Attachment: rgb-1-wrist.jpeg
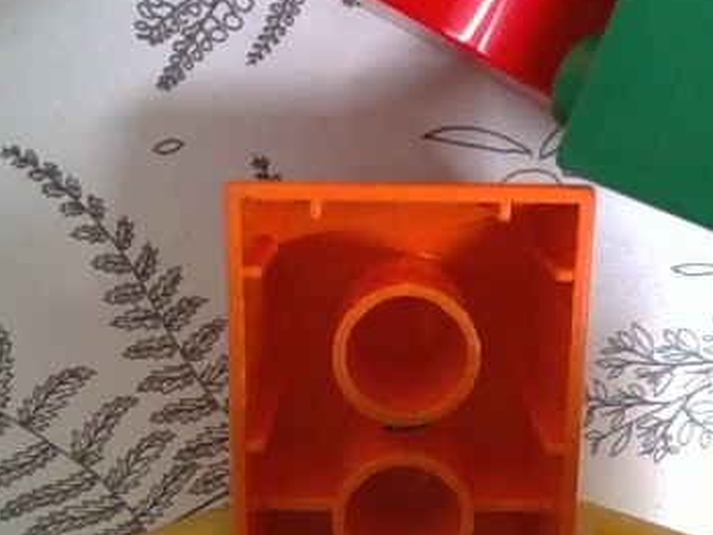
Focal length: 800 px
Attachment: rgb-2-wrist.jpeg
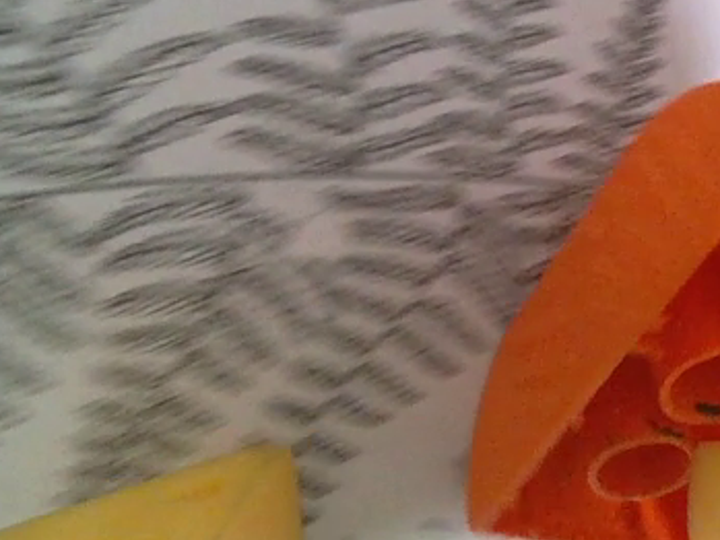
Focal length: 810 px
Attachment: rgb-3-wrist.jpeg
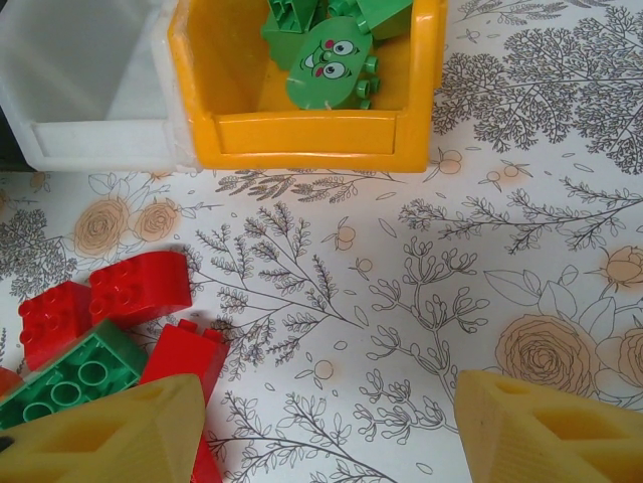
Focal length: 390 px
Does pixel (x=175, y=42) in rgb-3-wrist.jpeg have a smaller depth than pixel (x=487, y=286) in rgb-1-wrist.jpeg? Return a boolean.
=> false
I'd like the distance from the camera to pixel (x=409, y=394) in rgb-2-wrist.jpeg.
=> 0.102 metres
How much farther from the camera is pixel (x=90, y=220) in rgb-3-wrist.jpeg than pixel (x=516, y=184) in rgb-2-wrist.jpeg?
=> 0.156 metres
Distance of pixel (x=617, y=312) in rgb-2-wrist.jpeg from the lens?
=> 0.079 metres
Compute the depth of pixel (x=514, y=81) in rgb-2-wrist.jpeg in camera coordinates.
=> 0.096 metres
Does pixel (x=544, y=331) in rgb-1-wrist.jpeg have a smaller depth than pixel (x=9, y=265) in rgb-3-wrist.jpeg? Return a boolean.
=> true
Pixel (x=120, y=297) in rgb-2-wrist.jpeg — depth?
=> 0.094 metres
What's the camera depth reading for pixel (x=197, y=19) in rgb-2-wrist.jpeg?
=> 0.089 metres
